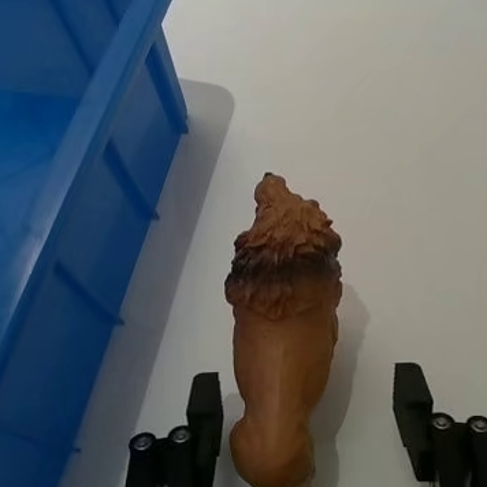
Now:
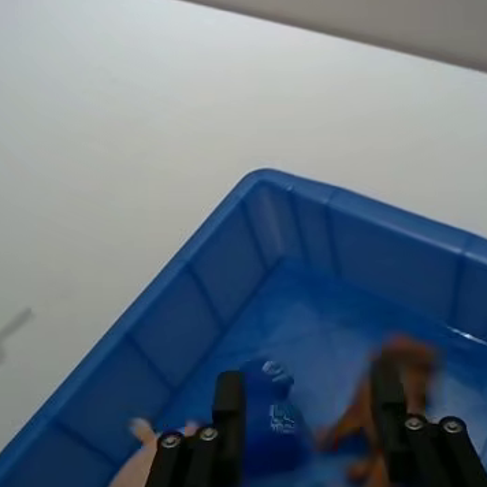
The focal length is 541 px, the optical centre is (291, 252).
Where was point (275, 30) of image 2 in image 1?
out of view
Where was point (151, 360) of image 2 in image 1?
out of view
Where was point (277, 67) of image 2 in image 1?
out of view
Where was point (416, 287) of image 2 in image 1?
[38, 53]
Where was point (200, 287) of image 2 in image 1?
out of view
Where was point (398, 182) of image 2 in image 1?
out of view
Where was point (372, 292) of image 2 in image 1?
[8, 87]
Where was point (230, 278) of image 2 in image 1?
out of view
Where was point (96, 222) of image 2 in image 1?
out of view
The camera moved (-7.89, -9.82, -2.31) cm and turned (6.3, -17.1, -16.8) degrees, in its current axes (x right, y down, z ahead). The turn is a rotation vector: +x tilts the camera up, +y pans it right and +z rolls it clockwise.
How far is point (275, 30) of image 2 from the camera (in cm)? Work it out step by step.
Same point in image 1: out of view, so can't triangulate
Depth ~ 51.2 cm
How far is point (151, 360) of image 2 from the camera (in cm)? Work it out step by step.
Same point in image 1: out of view, so can't triangulate
Depth ~ 27.6 cm
